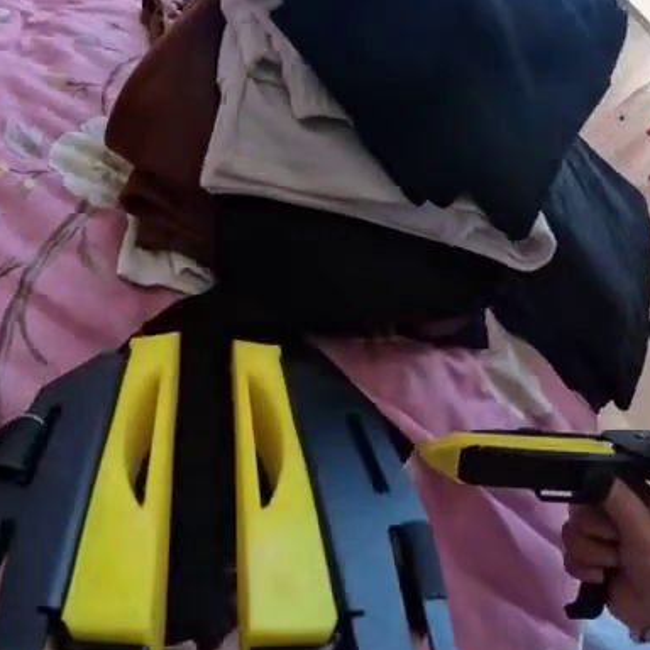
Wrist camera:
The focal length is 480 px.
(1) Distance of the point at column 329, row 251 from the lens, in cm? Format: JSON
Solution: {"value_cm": 30.9}
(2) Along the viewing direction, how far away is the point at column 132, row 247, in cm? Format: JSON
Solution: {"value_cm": 30.6}
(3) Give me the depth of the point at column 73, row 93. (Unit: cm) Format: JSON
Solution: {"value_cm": 34.8}
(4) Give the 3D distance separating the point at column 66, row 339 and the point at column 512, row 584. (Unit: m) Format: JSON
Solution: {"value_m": 0.377}
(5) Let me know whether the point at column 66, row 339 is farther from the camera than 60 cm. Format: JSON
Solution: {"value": false}
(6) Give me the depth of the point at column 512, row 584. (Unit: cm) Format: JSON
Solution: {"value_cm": 34.1}
